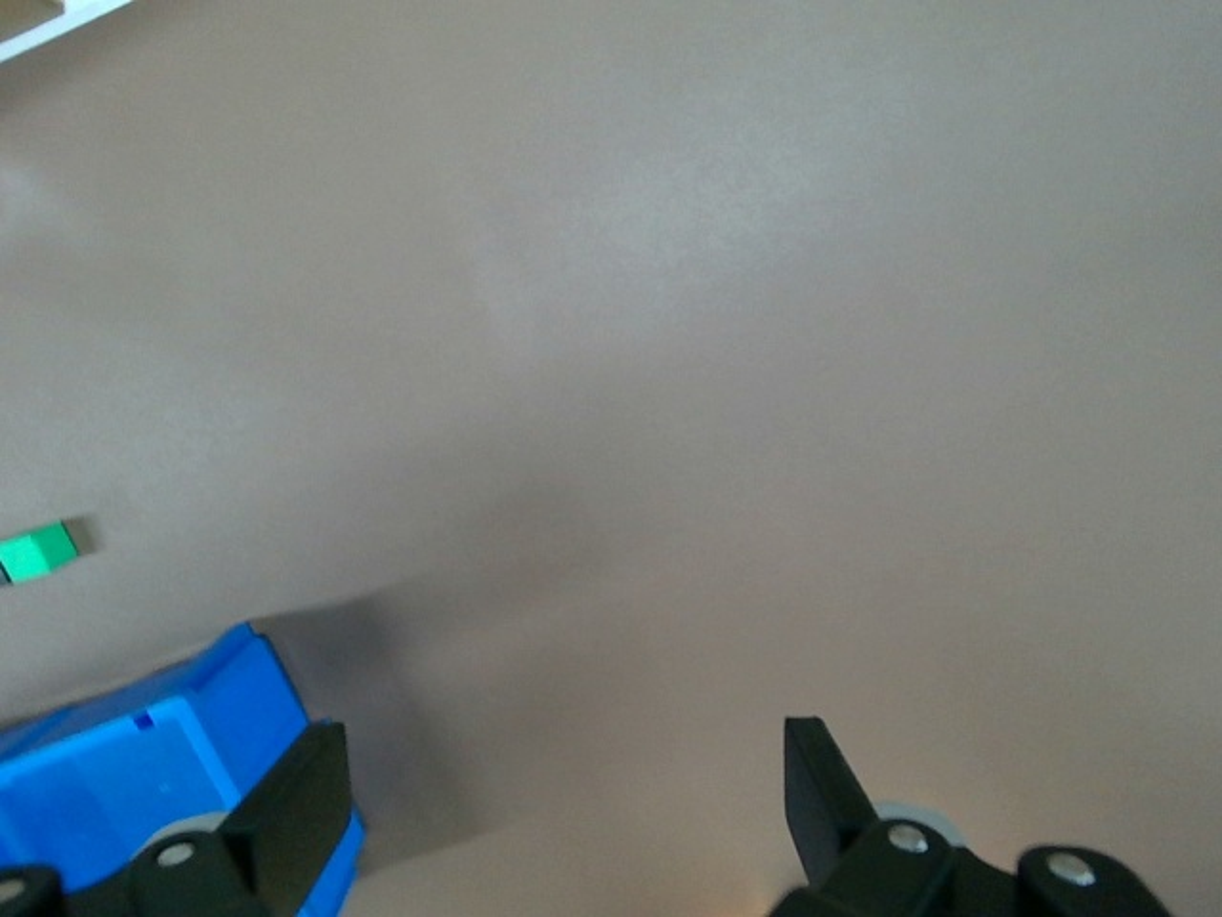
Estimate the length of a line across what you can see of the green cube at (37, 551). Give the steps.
Real size: about 3.9 cm
Opposite edges: (31, 532), (45, 575)
Size in the image = sqrt((45 - 31)^2 + (575 - 532)^2) = 45 px
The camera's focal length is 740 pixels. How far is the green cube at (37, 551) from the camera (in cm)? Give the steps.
Distance = focal length * real size / size in the image = 740 * 3.9 / 45 = 64.1 cm
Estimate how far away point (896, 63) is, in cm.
57.5
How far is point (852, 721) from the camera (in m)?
0.70
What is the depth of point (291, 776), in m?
0.12
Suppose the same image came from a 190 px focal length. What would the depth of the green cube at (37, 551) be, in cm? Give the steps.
Distance = focal length * real size / size in the image = 190 * 3.9 / 45 = 16.5 cm
